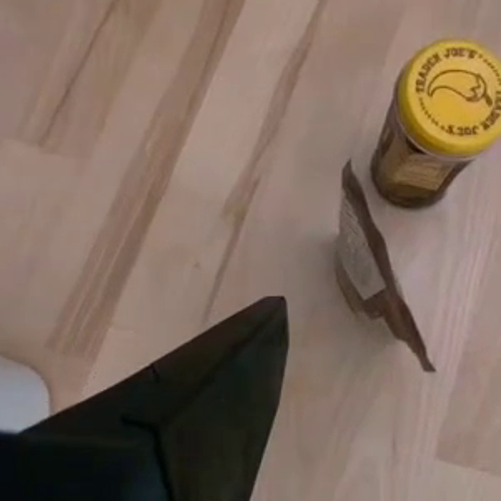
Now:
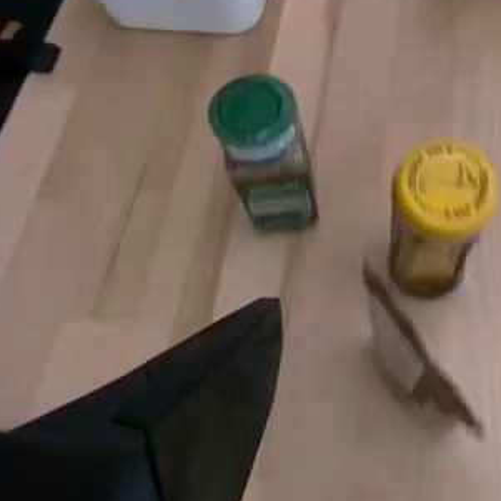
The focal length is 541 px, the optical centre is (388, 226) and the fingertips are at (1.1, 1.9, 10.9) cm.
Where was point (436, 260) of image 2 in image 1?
[424, 172]
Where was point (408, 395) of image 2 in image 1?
[361, 302]
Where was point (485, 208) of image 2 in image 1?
[492, 130]
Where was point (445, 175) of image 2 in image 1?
[459, 83]
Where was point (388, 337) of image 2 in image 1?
[354, 243]
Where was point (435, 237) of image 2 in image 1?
[431, 149]
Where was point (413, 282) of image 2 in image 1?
[393, 188]
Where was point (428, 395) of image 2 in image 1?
[383, 312]
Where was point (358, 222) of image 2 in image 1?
[349, 106]
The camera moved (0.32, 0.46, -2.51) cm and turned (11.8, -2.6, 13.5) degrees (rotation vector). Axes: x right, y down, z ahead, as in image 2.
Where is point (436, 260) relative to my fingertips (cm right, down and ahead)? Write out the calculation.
Same point in image 1: (424, 172)
Lens distortion: small
Without the rotation = (424, 172) rotated by (-11.8, 2.6, -13.5) degrees = (448, 273)
Disparity in y = 273 - 260 = 13 px
Pixels from centre = 273 - 226 = 47 px
Depth = (focal length * move down - pixels from centre * move ahead) / disparity = (541 * 0.46 - 47 * (-2.51)) / 13 = (248.86 - (-117.97)) / 13 = 366.83 / 13 = 28.2 cm
Right of the camera = (x - centre x) * depth / focal length = (436 - 388) * 28.2 / 541 = 2.5 cm
Down from the camera = (y - centre y) * depth / focal length = (260 - 226) * 28.2 / 541 = 1.8 cm
From the fingertips = (right, down, depth) - fingertips = (2.5, 1.8, 28.2) - (1.1, 1.9, 10.9) = (1.4, -0.1, 17.3) cm
If I closed now, would that point be between the fingertips? no
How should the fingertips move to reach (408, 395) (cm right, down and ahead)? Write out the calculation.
Same point in image 1: (361, 302)
Lens distortion: small
Without the rotation = (361, 302) rotated by (-11.8, 2.6, -13.5) degrees = (418, 421)
Disparity in y = 421 - 395 = 26 px
Pixels from centre = 421 - 226 = 195 px
Depth = (focal length * move down - pixels from centre * move ahead) / disparity = (541 * 0.46 - 195 * (-2.51)) / 26 = (248.86 - (-489.45)) / 26 = 738.31 / 26 = 28.4 cm
Right of the camera = (x - centre x) * depth / focal length = (408 - 388) * 28.4 / 541 = 1.0 cm
Down from the camera = (y - centre y) * depth / focal length = (395 - 226) * 28.4 / 541 = 8.9 cm
From the fingertips = (right, down, depth) - fingertips = (1.0, 8.9, 28.4) - (1.1, 1.9, 10.9) = (-0.1, 7.0, 17.5) cm
If I closed now, would that point be between the fingertips? no
